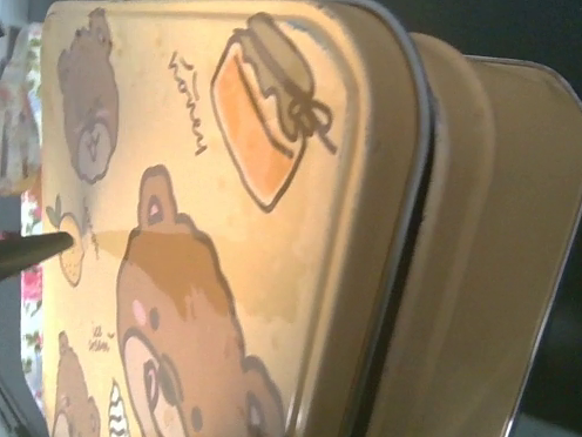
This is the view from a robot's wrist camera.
Please report the distance between the lens and the surface at (289, 266).
(1) 5.6 inches
(2) 3.2 inches
Answer:
(2) 3.2 inches
So how far is the surface at (363, 273) from the surface at (356, 354)?
Answer:
0.5 inches
how far away is the surface at (509, 34) from the surface at (289, 266)
(1) 1.6 inches
(2) 3.0 inches
Answer:
(2) 3.0 inches
What's the distance from my viewpoint to the surface at (103, 254)?
(1) 4.2 inches
(2) 6.3 inches
Answer:
(2) 6.3 inches
camera to the surface at (108, 249) distance pls
(1) 6.2 inches
(2) 12.9 inches
(3) 26.8 inches
Answer:
(1) 6.2 inches
Based on this photo, what's the distance between the surface at (103, 254) and the surface at (76, 154)?
(1) 3.0 inches
(2) 1.6 inches
Answer:
(2) 1.6 inches
